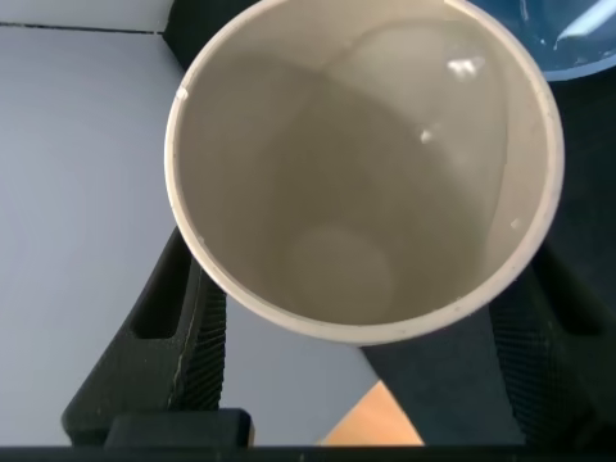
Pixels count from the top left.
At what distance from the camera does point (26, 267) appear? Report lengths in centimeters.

about 26.3 cm

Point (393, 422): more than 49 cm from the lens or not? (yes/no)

no

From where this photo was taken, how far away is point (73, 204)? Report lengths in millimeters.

about 295 mm

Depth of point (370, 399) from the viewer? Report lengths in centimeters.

about 35.6 cm

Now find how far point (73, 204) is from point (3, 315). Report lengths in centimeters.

about 8.6 cm

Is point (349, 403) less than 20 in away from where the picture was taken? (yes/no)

yes

